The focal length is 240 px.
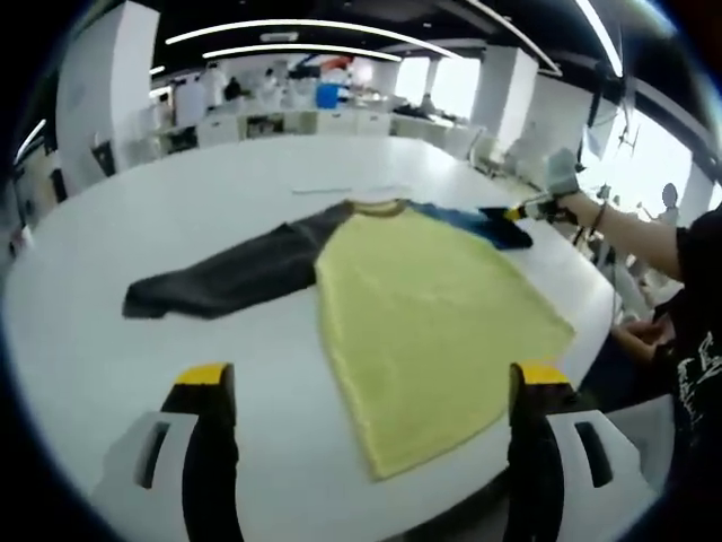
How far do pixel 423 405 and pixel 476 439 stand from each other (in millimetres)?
69

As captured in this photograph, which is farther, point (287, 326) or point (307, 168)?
point (307, 168)

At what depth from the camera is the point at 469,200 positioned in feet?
1.97

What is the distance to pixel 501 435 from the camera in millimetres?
175

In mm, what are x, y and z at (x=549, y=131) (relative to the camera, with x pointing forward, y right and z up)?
(2977, 3345, 2521)

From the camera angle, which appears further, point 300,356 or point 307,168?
point 307,168

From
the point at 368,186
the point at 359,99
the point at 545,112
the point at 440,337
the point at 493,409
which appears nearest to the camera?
the point at 493,409

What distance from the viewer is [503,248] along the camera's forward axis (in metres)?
0.44

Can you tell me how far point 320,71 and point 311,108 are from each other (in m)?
3.96

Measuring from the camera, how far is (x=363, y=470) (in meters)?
0.15

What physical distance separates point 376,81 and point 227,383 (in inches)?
245.33

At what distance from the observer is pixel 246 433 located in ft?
0.50

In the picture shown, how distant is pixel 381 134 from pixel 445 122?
0.94 metres

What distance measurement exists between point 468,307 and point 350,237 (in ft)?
0.69

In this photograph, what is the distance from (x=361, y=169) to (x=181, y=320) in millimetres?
571

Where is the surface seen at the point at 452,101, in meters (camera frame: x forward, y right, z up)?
(4.090, 1.803, 3.613)

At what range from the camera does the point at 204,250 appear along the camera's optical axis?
312 mm

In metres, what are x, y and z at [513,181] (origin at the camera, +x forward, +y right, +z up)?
(3.795, 2.751, 1.645)

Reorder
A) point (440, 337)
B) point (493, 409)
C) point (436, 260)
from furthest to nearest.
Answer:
1. point (436, 260)
2. point (440, 337)
3. point (493, 409)

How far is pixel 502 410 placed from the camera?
7.76 inches

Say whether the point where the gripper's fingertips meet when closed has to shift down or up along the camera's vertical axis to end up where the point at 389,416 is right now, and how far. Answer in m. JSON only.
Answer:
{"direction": "down", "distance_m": 0.086}

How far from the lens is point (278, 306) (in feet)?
0.87

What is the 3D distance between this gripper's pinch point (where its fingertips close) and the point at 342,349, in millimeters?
121

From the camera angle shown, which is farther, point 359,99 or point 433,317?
point 359,99

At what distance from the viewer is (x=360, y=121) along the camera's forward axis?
2.10 meters

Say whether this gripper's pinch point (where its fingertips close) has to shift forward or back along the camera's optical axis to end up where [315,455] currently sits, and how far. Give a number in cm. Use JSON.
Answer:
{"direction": "forward", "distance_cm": 2.8}

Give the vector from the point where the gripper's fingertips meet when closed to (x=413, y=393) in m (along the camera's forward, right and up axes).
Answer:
(0.085, 0.045, -0.073)
